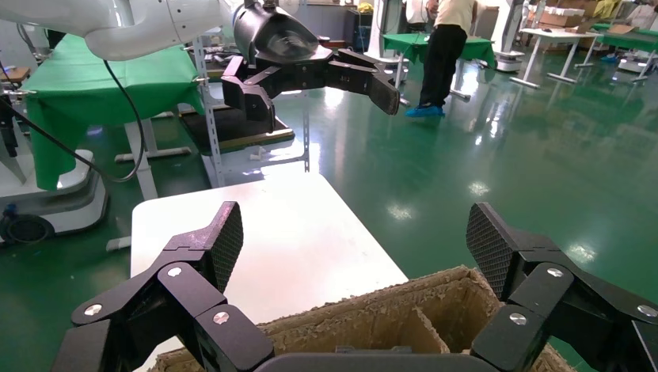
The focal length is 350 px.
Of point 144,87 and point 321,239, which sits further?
point 144,87

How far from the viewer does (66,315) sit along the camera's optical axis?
135.2cm

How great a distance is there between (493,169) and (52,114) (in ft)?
8.812

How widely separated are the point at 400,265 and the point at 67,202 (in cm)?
166.4

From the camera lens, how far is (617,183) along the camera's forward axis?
256.6 centimetres

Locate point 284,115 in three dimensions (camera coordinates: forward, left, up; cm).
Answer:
(332.6, 42.3, 67.1)

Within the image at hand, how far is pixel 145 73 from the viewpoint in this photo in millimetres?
1376

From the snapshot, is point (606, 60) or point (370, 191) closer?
point (370, 191)

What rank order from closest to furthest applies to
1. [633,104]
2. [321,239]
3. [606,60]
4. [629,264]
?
[321,239], [629,264], [633,104], [606,60]

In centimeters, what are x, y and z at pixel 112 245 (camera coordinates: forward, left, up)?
(164.5, 103.4, -28.6)

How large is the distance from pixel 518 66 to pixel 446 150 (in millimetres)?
3634

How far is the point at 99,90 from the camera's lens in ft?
3.952

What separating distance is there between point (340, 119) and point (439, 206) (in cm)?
156.2

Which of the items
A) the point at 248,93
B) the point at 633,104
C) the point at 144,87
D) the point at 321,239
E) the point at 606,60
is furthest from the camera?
the point at 606,60

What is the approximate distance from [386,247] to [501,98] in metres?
3.249

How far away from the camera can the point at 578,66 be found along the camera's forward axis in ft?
18.246

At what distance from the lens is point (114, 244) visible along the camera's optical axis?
1.650m

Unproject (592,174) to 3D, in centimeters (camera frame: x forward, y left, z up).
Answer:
(266.3, -206.7, 9.0)

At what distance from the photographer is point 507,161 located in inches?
109.52

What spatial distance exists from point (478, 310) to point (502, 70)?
5930mm

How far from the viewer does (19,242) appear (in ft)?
5.516

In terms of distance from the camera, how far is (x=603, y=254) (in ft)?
6.180

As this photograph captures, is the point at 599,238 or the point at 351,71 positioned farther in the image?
the point at 599,238
